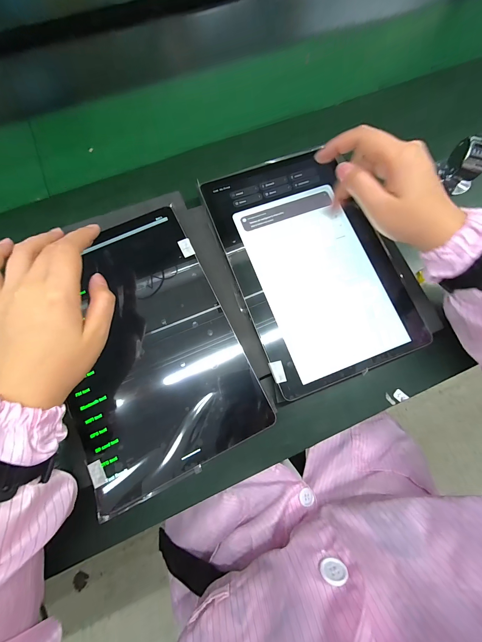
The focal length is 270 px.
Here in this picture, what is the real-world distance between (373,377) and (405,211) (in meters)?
0.170

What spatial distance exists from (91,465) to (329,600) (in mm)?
206

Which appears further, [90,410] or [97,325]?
[90,410]

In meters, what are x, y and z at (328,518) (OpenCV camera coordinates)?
(0.083, 0.186, 0.252)

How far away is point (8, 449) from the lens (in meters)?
0.167

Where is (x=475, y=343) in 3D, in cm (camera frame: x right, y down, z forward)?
(23.0, 2.2, 26.2)

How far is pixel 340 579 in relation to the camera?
19.1 centimetres

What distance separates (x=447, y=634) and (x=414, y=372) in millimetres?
198

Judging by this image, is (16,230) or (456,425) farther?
(456,425)

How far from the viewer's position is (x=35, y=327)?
185mm

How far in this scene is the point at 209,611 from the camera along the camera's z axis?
20.9cm

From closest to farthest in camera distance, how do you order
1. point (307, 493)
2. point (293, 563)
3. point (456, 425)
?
point (293, 563) → point (307, 493) → point (456, 425)

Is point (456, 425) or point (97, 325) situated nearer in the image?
point (97, 325)

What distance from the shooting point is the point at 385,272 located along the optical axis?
284 mm

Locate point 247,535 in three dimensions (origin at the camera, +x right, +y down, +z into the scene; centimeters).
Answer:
(0.7, 24.0, 29.9)

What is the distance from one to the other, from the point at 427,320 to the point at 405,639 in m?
0.246

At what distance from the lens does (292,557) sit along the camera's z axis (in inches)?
8.16

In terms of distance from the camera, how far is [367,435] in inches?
15.49

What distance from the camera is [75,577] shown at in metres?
0.817

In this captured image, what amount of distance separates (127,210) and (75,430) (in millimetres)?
232

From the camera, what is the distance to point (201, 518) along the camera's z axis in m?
0.357

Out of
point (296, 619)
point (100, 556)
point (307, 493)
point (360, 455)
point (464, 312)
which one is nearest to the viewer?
point (296, 619)

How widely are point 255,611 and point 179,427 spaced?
0.463 ft
